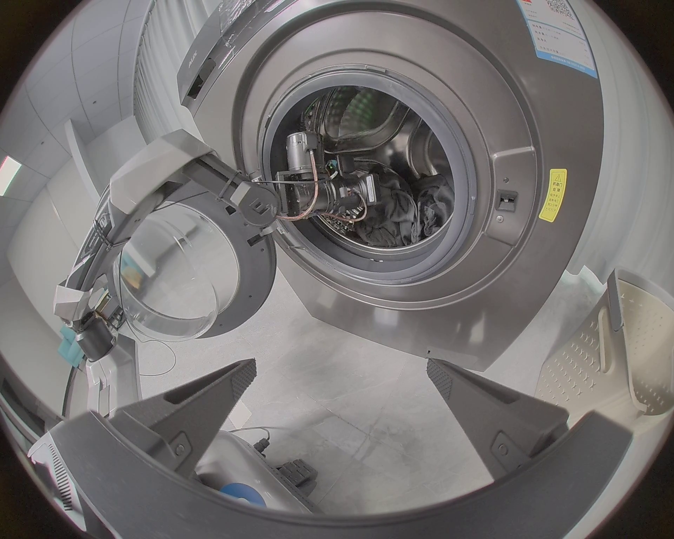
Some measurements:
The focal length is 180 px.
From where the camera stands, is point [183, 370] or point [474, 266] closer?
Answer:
point [474, 266]
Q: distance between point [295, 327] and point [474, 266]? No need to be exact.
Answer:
65 cm
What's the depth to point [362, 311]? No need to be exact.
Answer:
44 cm
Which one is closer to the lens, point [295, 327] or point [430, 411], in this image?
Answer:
point [430, 411]
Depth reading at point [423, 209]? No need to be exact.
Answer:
37 cm
